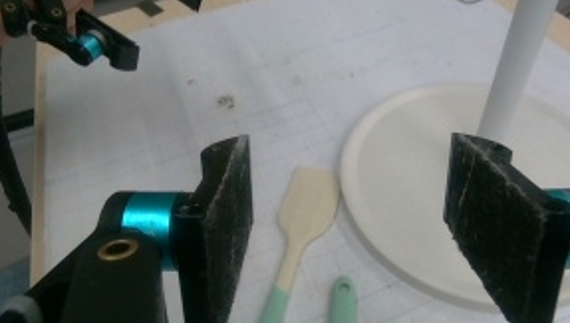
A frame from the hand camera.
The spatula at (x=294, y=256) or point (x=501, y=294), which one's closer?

point (x=501, y=294)

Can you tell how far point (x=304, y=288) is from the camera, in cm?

29 centimeters

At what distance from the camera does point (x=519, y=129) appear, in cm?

34 centimeters

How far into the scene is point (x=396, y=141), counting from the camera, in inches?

14 inches

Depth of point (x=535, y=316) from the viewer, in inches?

3 inches

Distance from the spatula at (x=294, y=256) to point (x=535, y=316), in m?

0.23 meters

